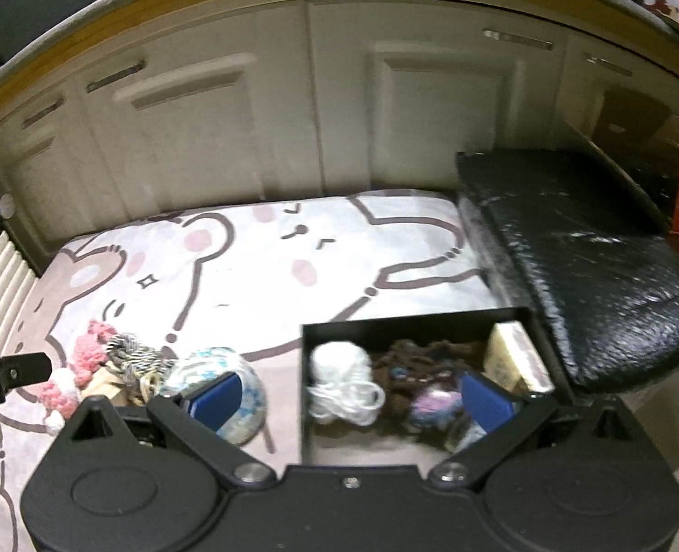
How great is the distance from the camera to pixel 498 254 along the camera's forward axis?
1.092 feet

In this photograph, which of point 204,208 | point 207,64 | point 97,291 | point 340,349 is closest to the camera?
point 340,349

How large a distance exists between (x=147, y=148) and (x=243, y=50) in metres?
0.21

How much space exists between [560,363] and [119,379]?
0.40 metres

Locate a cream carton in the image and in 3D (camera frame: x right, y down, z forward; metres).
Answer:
[514, 355], at (0.141, 0.064, 0.244)

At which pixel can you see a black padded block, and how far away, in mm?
(571, 257), 281 mm

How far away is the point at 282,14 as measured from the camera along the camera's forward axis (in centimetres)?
31.3

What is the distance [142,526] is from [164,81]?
485mm

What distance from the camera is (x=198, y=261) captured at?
0.43m

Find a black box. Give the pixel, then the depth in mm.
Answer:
[421, 328], 270 mm

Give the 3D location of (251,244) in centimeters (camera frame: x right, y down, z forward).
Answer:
(-11.7, -4.3, 44.1)

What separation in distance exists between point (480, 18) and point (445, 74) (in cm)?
9.6

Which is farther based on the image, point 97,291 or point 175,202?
point 175,202

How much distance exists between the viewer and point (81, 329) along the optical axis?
360 mm

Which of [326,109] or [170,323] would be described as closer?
[170,323]

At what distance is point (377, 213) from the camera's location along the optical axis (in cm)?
46.5

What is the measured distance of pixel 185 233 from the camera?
18.38 inches

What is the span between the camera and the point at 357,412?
236mm

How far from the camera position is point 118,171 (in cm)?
45.2

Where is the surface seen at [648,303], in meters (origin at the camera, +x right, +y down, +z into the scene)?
(0.304, 0.023, 0.232)
